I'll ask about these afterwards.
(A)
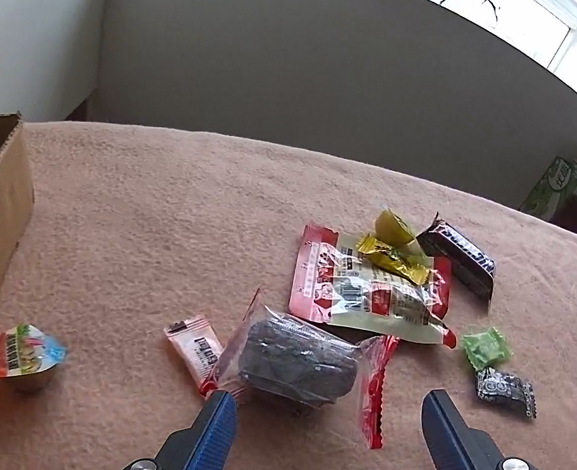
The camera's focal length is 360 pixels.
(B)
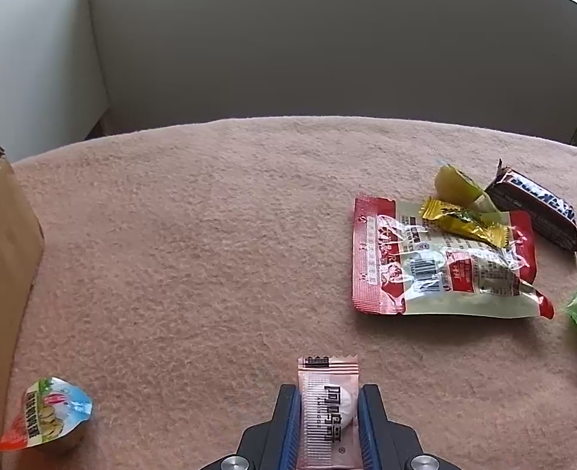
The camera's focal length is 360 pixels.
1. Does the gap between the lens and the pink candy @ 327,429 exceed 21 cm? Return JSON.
{"estimate": false}
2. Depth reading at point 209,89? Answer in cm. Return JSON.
{"estimate_cm": 64.8}
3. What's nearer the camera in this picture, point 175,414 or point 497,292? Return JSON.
{"estimate": "point 175,414"}
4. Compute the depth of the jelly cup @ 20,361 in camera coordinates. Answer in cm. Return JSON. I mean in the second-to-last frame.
{"estimate_cm": 11.0}
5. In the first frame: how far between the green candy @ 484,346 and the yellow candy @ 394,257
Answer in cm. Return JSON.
{"estimate_cm": 8.0}
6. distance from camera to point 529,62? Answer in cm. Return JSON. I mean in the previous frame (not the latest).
{"estimate_cm": 61.2}
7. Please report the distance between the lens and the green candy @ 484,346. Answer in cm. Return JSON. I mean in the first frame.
{"estimate_cm": 19.2}
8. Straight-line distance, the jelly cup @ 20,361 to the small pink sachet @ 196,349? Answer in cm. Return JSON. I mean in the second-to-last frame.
{"estimate_cm": 8.0}
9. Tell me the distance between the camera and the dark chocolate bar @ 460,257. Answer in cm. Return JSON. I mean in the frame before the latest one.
{"estimate_cm": 23.6}
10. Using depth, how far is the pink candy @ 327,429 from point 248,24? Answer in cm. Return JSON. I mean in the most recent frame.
{"estimate_cm": 64.2}
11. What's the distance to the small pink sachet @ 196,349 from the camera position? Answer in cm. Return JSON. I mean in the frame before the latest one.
{"estimate_cm": 15.2}
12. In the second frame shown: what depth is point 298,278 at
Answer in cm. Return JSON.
{"estimate_cm": 16.0}
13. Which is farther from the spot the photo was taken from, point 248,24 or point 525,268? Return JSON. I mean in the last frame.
{"estimate": "point 248,24"}
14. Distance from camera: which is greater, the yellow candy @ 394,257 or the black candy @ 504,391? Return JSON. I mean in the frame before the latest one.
{"estimate": "yellow candy"}
